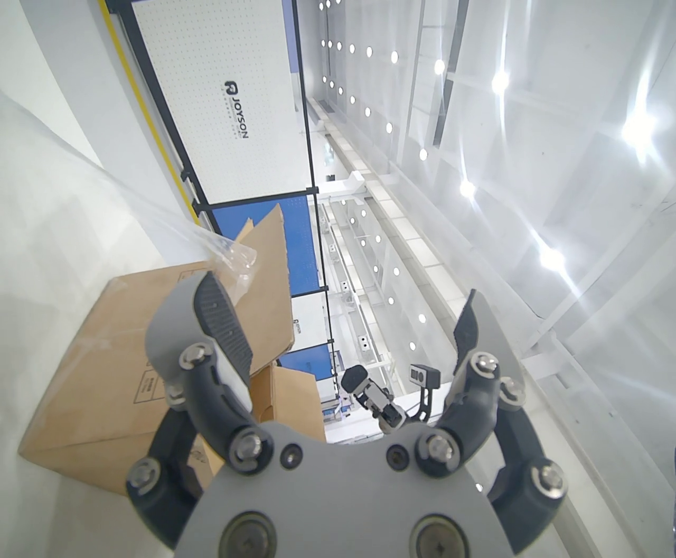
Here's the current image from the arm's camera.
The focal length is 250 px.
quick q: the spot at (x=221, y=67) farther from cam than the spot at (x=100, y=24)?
yep
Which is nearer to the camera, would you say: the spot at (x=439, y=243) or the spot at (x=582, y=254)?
spot at (x=582, y=254)
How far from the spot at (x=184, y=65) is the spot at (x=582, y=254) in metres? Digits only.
7.37
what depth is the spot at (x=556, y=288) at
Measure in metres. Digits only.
5.96
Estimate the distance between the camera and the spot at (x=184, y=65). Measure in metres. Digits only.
1.61
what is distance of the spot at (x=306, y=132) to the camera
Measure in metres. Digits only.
2.11
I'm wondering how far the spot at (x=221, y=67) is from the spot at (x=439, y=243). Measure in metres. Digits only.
8.24
